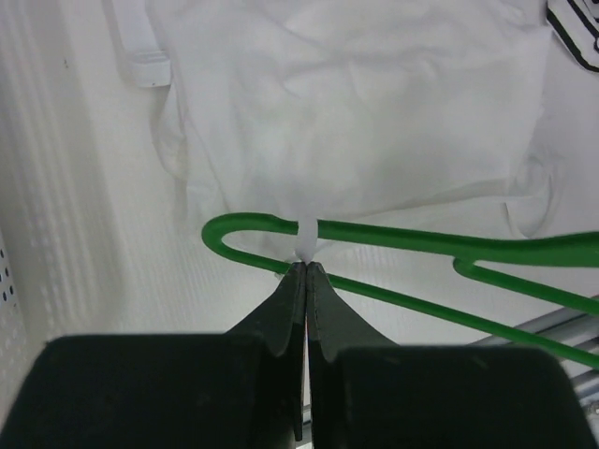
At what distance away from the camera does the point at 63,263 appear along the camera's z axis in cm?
23.4

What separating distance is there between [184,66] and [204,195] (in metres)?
0.08

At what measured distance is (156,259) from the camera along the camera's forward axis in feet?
0.81

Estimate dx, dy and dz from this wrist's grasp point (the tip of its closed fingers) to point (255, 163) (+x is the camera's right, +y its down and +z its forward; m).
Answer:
(-0.033, -0.060, 0.090)

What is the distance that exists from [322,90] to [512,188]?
188 mm

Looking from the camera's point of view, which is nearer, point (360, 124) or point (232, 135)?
point (232, 135)

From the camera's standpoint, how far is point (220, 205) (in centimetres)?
24.2

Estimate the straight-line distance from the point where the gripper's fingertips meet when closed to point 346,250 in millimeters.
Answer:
133

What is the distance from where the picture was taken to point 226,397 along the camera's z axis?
0.03m

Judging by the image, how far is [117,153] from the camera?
236 millimetres

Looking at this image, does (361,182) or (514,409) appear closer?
(514,409)

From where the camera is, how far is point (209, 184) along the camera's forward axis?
234 millimetres

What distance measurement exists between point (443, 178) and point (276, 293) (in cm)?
22.5

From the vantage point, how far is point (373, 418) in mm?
30

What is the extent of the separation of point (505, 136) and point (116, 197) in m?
0.30

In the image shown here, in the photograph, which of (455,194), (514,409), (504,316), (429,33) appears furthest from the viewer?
(504,316)

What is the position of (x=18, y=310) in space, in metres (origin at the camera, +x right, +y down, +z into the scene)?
(-0.176, 0.052, 0.222)

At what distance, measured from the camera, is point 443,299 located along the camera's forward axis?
0.994 feet

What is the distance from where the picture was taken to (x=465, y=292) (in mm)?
307

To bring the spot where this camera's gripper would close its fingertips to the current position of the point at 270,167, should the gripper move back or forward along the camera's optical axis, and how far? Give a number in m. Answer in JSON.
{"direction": "forward", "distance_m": 0.098}

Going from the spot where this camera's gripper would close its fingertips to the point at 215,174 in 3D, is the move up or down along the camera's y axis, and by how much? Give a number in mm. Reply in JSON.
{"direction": "up", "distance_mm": 51}

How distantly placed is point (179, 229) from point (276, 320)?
7.13 inches

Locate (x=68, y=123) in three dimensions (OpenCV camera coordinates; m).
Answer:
(-0.149, -0.064, 0.229)

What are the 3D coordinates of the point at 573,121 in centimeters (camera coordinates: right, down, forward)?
(23.7, -9.2, 31.9)

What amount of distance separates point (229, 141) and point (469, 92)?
0.18 meters

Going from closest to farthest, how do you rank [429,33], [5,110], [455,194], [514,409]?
[514,409]
[5,110]
[429,33]
[455,194]

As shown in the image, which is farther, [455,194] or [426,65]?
[455,194]
